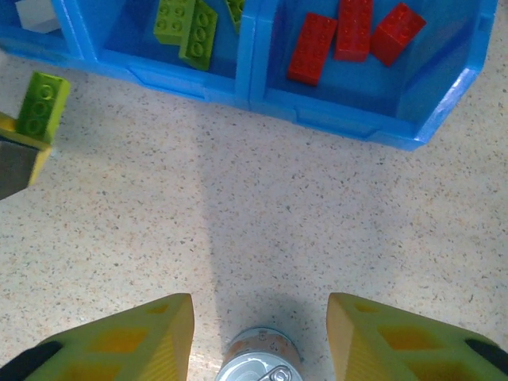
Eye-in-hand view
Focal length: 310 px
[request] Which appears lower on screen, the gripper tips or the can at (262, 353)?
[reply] the can at (262, 353)
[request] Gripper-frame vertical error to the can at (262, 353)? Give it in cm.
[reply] down 14.3cm
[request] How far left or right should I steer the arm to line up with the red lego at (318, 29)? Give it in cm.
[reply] right 5.9cm
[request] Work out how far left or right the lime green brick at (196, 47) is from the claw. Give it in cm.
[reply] left 6.1cm
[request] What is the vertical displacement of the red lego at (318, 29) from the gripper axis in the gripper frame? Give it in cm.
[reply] up 8.2cm
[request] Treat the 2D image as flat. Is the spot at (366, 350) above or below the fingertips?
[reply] below
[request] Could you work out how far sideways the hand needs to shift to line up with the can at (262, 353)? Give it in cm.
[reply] right 0.4cm
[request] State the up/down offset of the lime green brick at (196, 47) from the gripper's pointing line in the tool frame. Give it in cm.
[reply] up 6.7cm
